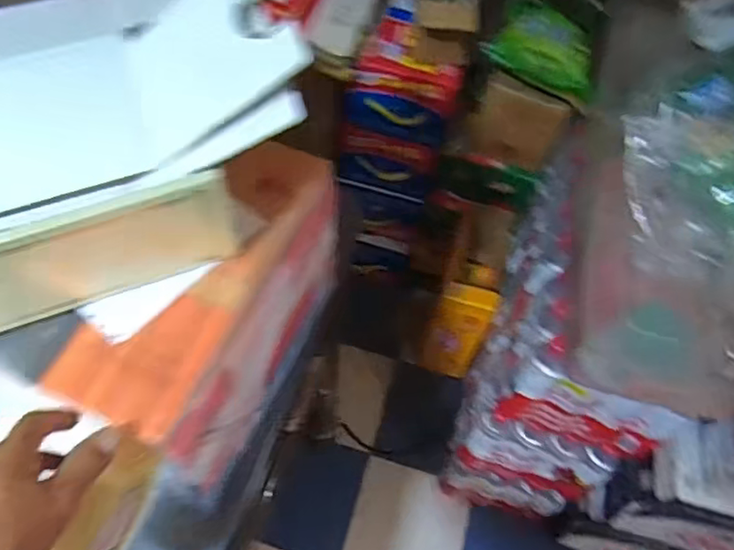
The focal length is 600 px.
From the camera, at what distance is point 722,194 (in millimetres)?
676

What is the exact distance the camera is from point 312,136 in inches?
48.70

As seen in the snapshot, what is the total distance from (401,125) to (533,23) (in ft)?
1.025

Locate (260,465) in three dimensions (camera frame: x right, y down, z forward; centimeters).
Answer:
(-11.1, 19.8, 62.7)

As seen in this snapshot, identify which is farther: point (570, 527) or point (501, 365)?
point (570, 527)

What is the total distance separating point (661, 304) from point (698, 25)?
1.577 feet

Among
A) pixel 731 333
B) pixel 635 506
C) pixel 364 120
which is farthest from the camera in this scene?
pixel 364 120

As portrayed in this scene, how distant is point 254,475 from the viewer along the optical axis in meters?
0.618

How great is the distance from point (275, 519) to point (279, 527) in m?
0.019

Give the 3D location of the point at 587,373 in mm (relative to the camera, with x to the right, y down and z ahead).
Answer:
(294, 131, 804)

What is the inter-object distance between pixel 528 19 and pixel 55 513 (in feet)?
3.120

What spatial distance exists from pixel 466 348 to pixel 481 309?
162 mm

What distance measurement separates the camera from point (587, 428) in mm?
923

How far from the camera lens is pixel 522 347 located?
0.955 meters

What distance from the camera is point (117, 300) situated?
1.509 ft

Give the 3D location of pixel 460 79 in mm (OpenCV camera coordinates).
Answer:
(168, -353, 1087)

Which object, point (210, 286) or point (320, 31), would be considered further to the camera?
point (320, 31)

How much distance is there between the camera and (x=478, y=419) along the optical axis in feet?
3.567

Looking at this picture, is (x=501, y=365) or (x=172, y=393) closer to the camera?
(x=172, y=393)

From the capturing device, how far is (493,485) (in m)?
1.197

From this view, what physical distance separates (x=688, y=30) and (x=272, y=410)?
0.871 meters

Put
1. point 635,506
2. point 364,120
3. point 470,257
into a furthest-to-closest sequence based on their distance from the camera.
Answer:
point 470,257 > point 364,120 > point 635,506

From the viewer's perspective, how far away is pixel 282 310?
1.828 ft
